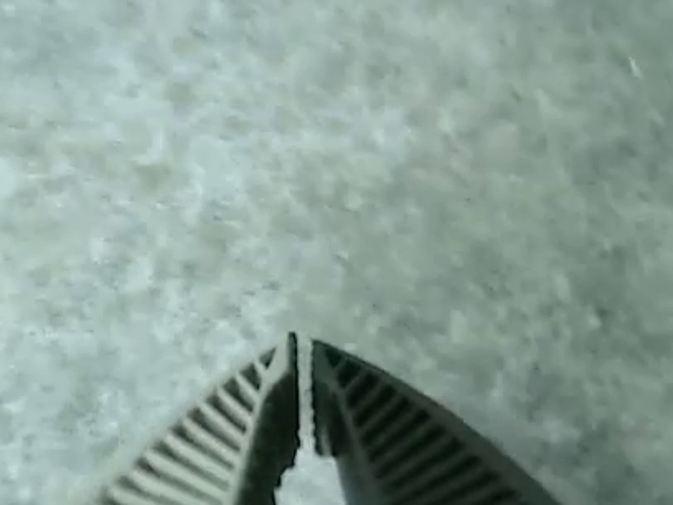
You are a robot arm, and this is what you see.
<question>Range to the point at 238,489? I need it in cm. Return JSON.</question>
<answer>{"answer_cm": 9.0}</answer>
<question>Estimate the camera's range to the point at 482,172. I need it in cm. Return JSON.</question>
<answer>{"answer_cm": 14.7}</answer>
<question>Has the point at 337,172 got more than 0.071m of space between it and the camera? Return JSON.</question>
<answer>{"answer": true}</answer>
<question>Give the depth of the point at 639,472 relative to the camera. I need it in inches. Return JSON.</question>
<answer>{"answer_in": 5.2}</answer>
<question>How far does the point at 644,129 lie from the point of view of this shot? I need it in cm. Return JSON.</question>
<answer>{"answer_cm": 14.2}</answer>
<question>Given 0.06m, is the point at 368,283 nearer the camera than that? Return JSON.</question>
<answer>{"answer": false}</answer>
